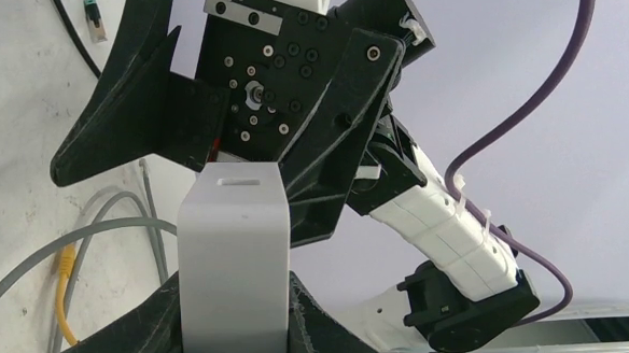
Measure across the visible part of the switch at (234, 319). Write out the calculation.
Real span ≈ 2.2 cm
Edges: (181, 319), (288, 319)
Apparent span = 288 - 181 = 107 px
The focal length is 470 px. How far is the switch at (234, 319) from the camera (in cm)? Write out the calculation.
Depth = focal length · real span / apparent span = 470 · 2.2 / 107 = 9.7 cm
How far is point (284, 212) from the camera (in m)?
0.093
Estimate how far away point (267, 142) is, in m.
0.259
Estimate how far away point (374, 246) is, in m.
0.893
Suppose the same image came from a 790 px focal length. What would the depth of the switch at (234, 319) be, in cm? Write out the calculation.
Depth = focal length · real span / apparent span = 790 · 2.2 / 107 = 16.2 cm
